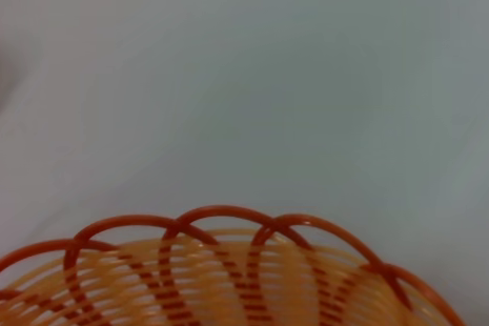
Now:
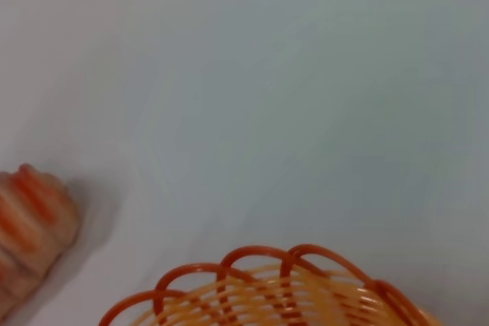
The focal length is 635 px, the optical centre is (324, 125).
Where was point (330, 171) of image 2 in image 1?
[273, 103]
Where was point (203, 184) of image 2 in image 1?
[125, 83]
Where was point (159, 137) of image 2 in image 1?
[85, 19]
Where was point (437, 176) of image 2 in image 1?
[389, 134]
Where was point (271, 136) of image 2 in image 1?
[215, 49]
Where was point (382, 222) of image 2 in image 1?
[318, 169]
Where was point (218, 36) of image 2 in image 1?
out of view
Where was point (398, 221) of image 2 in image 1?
[335, 172]
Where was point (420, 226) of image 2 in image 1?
[358, 182]
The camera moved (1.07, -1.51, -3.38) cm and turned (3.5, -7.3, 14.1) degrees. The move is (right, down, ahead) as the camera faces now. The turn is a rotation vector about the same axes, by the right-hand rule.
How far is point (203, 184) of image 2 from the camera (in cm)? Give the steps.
Match in image 1: (125, 83)
Lens distortion: small
Without the rotation = (125, 83) rotated by (-3.5, 7.3, -14.1) degrees = (211, 161)
Shift in y = 161 - 184 = -23 px
Pixels from centre = 161 - 125 = 36 px
Depth = (focal length * move down - pixels from centre * move ahead) / shift = (635 * (-1.51) - 36 * (-3.38)) / (-23) = (-958.85 - (-121.68)) / (-23) = -837.17 / (-23) = 36.4 cm
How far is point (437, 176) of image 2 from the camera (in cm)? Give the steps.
Match in image 1: (389, 134)
Lens distortion: small
Without the rotation = (389, 134) rotated by (-3.5, 7.3, -14.1) degrees = (477, 147)
Shift in x = 477 - 437 = 40 px
Pixels from centre = 477 - 324 = 153 px
Depth = (focal length * move right - pixels from centre * move ahead) / shift = (635 * 1.07 - 153 * (-3.38)) / 40 = (679.45 - (-517.14)) / 40 = 1196.59 / 40 = 29.9 cm
